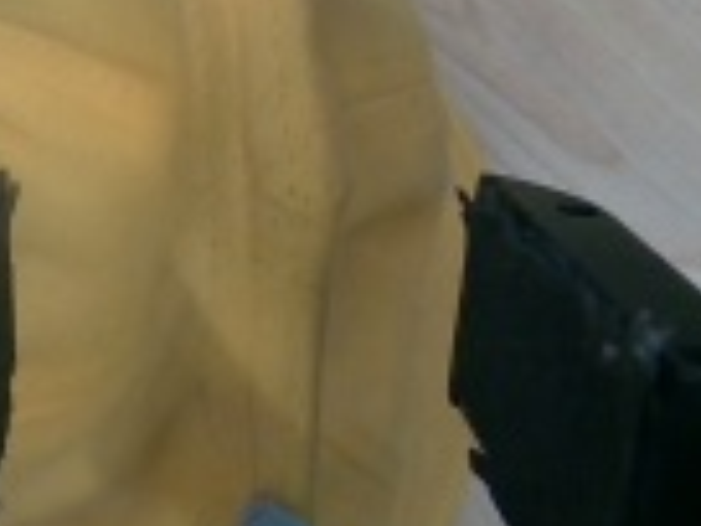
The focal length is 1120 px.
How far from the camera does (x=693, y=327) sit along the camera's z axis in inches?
3.17

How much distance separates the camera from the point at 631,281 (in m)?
0.086

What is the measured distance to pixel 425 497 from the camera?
25.5 centimetres

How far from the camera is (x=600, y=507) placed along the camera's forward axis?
3.22 inches

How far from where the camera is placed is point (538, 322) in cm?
9.1

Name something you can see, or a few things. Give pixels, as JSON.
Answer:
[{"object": "yellow hat", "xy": [146, 172]}]

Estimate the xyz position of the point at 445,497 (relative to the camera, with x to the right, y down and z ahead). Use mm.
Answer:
(20, 52, 262)

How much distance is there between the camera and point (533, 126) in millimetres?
286

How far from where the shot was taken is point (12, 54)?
0.547ft

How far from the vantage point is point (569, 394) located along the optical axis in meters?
0.086

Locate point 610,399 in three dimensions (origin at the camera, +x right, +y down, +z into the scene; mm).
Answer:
(17, 9, 81)
